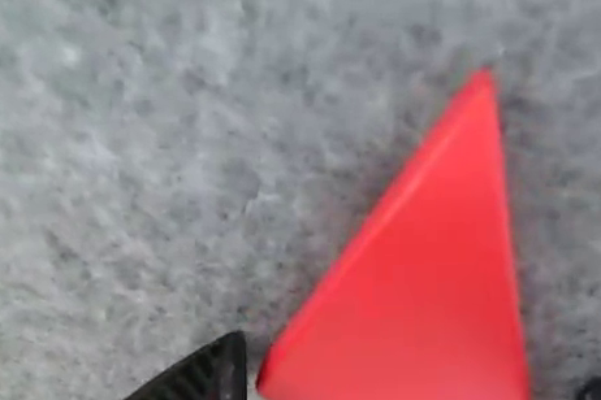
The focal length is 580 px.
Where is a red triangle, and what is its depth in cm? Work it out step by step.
Pixel: (401, 356)
Opposite edges: (289, 323), (517, 297)
Size in pixels = sqrt((517 - 289)^2 + (323 - 297)^2) = 229 px
Actual size: about 4.0 cm
Distance from the camera = focal length * actual size / size in pixels = 580 * 4.0 / 229 = 10.1 cm
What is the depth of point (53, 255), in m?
0.114
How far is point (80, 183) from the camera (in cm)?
10.5
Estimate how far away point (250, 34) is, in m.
0.087
